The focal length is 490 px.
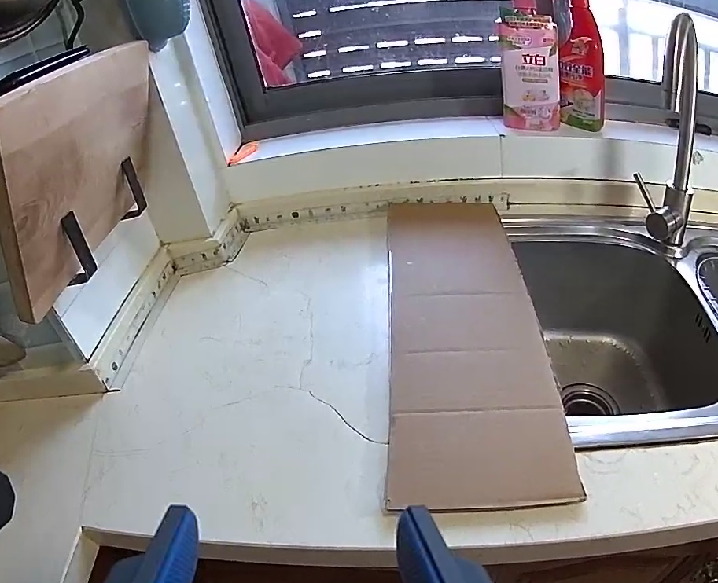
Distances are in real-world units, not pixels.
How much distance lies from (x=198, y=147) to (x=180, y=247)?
0.160 meters

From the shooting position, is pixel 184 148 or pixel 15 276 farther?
pixel 184 148

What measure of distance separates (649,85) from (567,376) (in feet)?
1.906

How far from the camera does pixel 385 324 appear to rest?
1.800 feet

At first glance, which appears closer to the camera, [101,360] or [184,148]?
[101,360]

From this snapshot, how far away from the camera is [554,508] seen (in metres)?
0.339

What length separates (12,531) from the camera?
14.24 inches

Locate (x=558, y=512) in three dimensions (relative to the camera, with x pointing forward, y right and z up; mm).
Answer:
(335, 167, -168)

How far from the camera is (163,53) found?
580mm

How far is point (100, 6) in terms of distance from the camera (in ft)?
1.601

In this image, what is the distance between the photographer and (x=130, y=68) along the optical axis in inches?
19.24

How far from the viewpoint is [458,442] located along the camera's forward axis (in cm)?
39.6

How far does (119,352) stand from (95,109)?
30.5cm

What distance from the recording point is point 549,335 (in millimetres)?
770

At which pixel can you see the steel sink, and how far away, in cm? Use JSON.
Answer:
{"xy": [634, 322], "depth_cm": 70.2}

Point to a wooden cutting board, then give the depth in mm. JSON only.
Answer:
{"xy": [68, 165], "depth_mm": 404}

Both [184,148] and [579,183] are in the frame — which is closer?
[184,148]

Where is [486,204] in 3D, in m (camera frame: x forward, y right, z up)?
(0.747, 0.203, 0.143)

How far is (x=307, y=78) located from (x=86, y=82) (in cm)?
50.0
